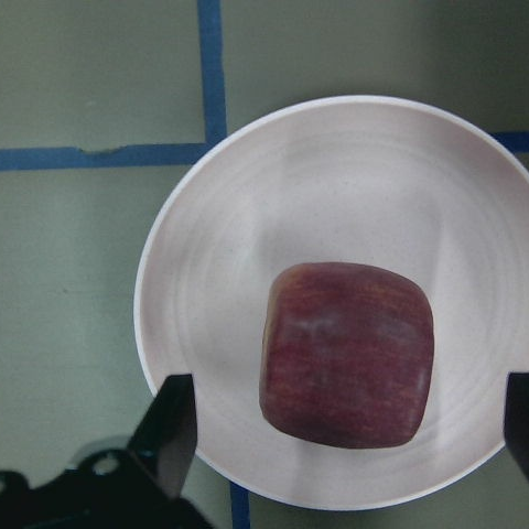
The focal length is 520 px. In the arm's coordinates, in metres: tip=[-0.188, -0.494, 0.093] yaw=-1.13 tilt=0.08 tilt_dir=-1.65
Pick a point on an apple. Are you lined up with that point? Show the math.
Apple: at (348, 352)
Spot straight below the gripper: (341, 357)
Gap right in the image ≈ 0.003 m
Gap up in the image ≈ 0.001 m
Image right, in the arm's axes = (cos(yaw), sin(yaw)) = (cos(-1.13), sin(-1.13)) = (0.427, -0.904)
Image up, in the arm's axes = (-sin(yaw), cos(yaw)) = (0.904, 0.427)
Move = gap right × image right + gap up × image up = 0.003 × (0.427, -0.904) + 0.001 × (0.904, 0.427) = (0.002, -0.002) m
Goal = tip + move = (-0.188, -0.494) + (0.002, -0.002) = (-0.186, -0.496) m
Distance to move = √(0.002² + (-0.002)²) = 0.003 m
Lined up (within 0.02 m)? 0.003 < 0.02, so yes
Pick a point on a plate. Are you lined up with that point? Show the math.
Plate: at (387, 182)
Spot straight below the gripper: (341, 357)
Gap right in the image ≈ 0.029 m
Gap up in the image ≈ 0.054 m
Image right, in the arm's axes = (cos(yaw), sin(yaw)) = (cos(-1.13), sin(-1.13)) = (0.427, -0.904)
Image up, in the arm's axes = (-sin(yaw), cos(yaw)) = (0.904, 0.427)
Move = gap right × image right + gap up × image up = 0.029 × (0.427, -0.904) + 0.054 × (0.904, 0.427) = (0.061, -0.003) m
Goal = tip + move = (-0.188, -0.494) + (0.061, -0.003) = (-0.127, -0.497) m
Distance to move = √(0.061² + (-0.003)²) = 0.061 m
Lined up (within 0.02 m)? 0.061 ≥ 0.02, so no
